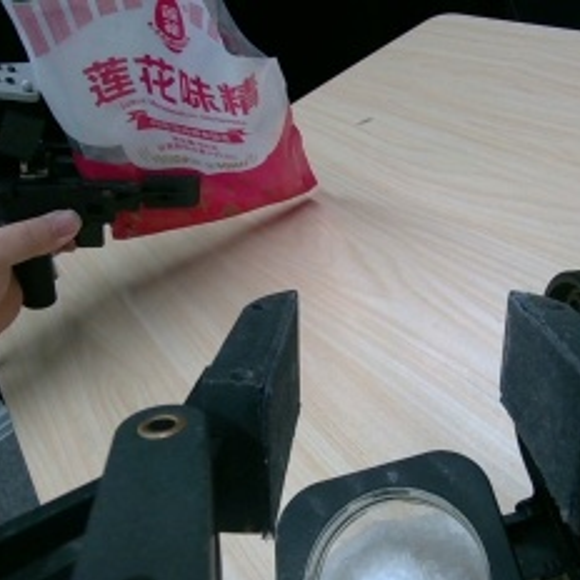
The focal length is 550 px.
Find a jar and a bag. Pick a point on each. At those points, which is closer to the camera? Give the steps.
Jar: pixel (396, 558), depth ≈ 17.3 cm
Bag: pixel (178, 103), depth ≈ 32.0 cm
Compare the depths: 17.3 < 32.0
Answer: jar
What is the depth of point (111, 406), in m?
0.354
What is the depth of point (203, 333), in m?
0.376
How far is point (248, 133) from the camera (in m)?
0.355
